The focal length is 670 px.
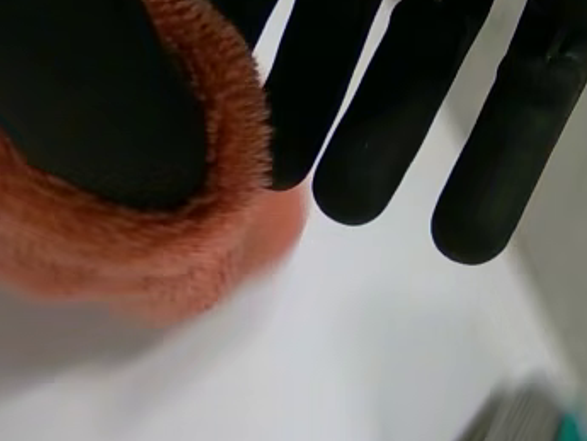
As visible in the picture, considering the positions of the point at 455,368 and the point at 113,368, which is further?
the point at 455,368

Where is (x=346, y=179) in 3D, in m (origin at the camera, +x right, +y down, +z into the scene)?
(0.010, -0.008, 0.130)

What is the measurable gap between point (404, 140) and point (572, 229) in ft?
1.773

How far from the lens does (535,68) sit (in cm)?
12.2

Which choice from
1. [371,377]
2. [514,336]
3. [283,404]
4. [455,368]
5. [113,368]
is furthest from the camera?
[514,336]

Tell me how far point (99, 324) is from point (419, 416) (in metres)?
0.200

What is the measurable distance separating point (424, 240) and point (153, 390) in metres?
0.280

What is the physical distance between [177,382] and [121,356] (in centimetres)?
2.3

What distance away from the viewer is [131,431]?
0.193 metres

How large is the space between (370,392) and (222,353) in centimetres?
10.0

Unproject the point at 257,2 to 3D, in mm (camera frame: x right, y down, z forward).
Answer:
(-7, -45, 139)

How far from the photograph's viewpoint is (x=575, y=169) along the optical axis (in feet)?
1.995

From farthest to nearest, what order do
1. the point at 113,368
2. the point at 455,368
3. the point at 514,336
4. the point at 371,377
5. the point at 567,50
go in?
the point at 514,336
the point at 455,368
the point at 371,377
the point at 113,368
the point at 567,50

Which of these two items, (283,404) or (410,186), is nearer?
(283,404)

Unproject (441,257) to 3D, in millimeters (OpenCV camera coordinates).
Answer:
(102, 26, 466)

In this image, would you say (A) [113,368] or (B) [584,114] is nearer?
(A) [113,368]

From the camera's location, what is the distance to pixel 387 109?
13.1 centimetres

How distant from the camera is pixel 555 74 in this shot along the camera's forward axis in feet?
0.398

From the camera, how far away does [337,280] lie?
32.7 cm

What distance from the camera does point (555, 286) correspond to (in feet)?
2.085

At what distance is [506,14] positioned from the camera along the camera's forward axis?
607mm

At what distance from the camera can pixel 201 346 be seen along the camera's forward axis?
9.10 inches

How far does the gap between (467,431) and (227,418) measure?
0.669 ft
